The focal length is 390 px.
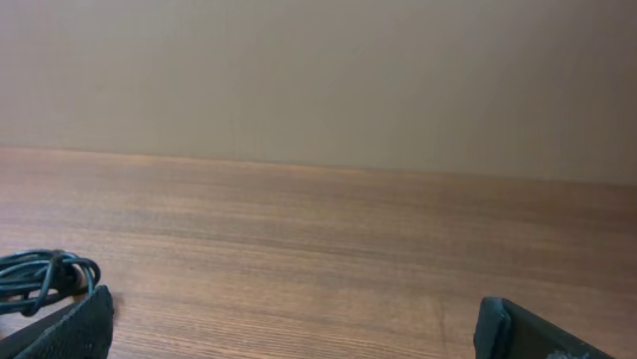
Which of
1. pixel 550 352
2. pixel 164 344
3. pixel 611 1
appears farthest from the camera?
pixel 611 1

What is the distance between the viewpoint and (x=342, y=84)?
0.581 m

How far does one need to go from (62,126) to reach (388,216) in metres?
0.588

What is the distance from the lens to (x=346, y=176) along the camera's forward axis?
0.603 m

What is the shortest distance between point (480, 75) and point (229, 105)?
37.9 cm

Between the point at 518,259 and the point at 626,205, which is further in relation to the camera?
the point at 626,205

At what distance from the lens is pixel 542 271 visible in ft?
1.352

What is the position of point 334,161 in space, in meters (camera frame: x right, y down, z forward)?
(0.026, -0.031, 0.636)

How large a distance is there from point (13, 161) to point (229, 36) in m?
0.435

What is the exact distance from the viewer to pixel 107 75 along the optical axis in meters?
0.614

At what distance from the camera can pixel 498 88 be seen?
1.845ft

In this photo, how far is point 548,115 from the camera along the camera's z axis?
1.874ft

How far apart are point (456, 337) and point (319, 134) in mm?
373

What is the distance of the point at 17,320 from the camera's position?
324mm

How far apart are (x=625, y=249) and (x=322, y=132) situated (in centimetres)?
41.1

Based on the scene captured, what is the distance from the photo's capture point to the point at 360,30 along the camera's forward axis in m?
0.546

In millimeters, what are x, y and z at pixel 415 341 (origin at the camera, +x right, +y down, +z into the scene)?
(80, 134, 324)

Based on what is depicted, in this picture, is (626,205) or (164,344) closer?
(164,344)

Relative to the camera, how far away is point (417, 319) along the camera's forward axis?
0.347 metres

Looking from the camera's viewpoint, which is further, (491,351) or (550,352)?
(491,351)

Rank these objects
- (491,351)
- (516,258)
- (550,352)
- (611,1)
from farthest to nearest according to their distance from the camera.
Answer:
(611,1) → (516,258) → (491,351) → (550,352)

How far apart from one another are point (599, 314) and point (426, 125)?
326 mm

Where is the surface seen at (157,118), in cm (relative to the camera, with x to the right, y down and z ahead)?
(-27.2, -10.4, 63.7)
